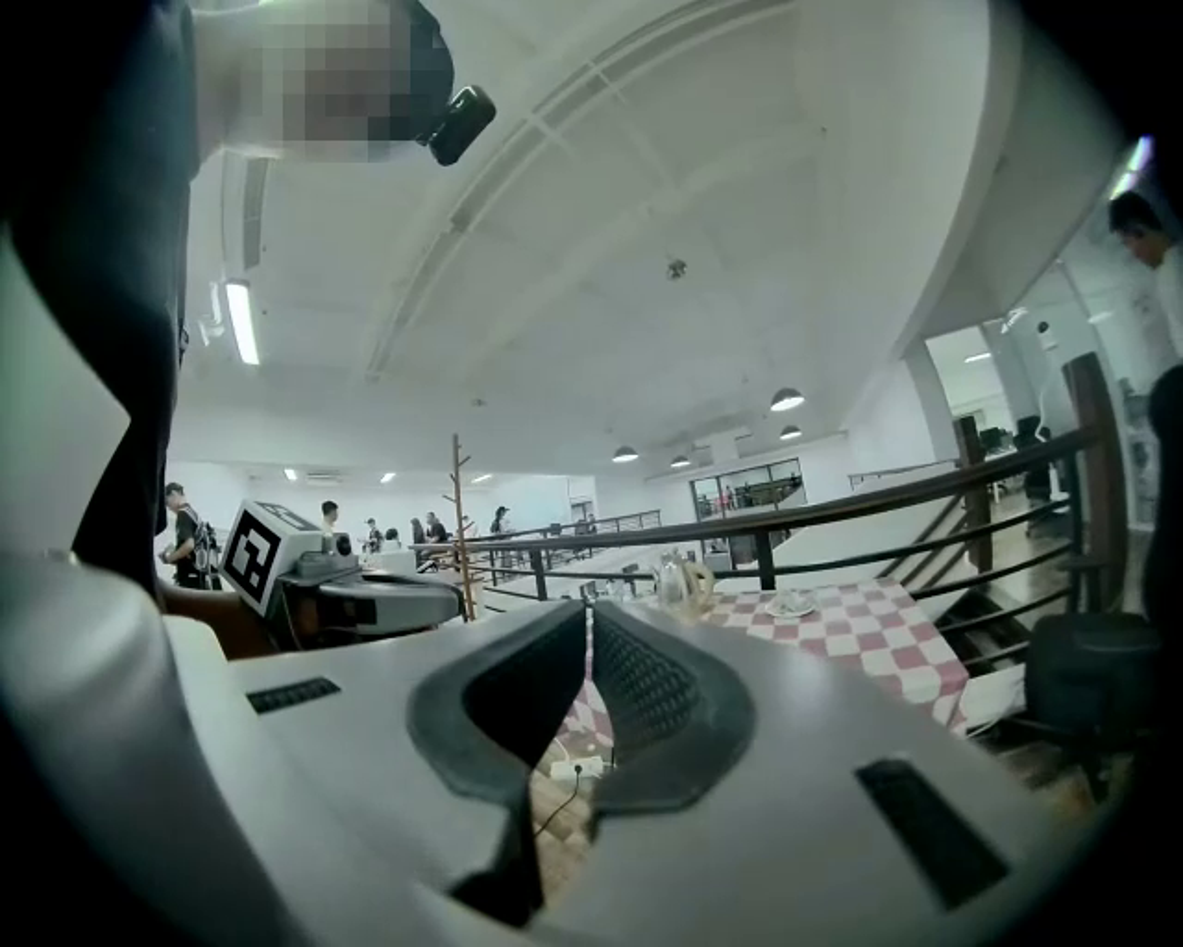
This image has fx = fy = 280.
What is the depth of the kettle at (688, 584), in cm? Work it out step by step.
Real size ≈ 21.1 cm
Edges: (653, 576), (713, 591)
Size in pixels = √((713 − 653)² + (591 − 576)²) = 62 px
Depth = focal length × real size ÷ size in pixels = 280 × 21.1 ÷ 62 = 95.3 cm
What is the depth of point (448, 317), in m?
2.949
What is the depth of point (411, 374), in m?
3.763
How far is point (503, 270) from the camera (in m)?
2.543
